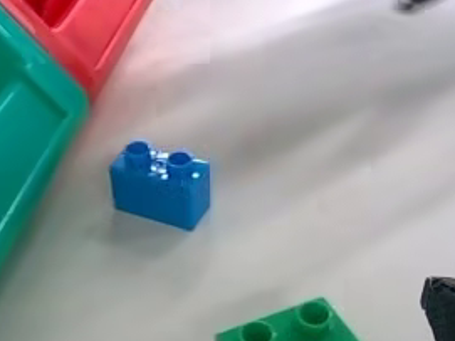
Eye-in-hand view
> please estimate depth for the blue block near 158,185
232 mm
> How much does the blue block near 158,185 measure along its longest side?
37 mm
